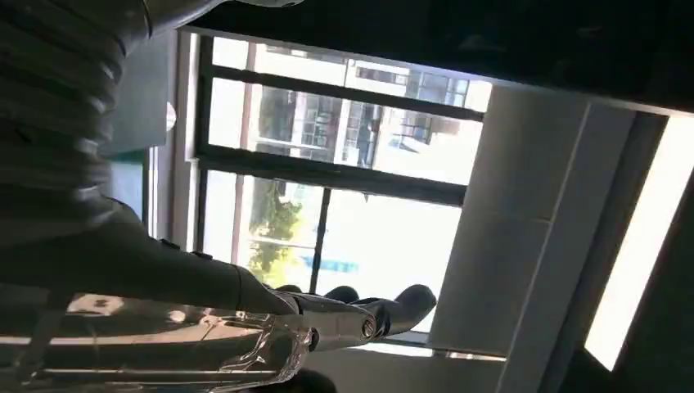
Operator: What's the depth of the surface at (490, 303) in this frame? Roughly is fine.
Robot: approximately 113 in
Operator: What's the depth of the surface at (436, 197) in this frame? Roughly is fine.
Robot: approximately 110 in
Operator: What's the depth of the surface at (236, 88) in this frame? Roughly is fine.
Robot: approximately 102 in
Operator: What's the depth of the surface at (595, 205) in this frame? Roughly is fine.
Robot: approximately 104 in
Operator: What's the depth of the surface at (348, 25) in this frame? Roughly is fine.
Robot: approximately 12 in
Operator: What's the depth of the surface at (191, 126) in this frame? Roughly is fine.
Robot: approximately 94 in
